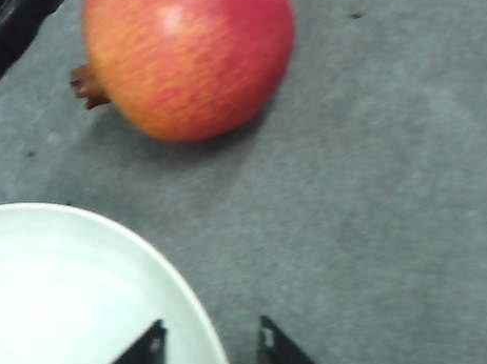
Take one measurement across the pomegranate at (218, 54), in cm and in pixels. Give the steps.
True size ≈ 7.2 cm
Opposite edges: (88, 54), (289, 54)
Apparent size = 289 - 88 = 201 px
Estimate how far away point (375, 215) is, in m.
0.17
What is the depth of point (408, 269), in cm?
16.1
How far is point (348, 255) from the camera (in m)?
0.17
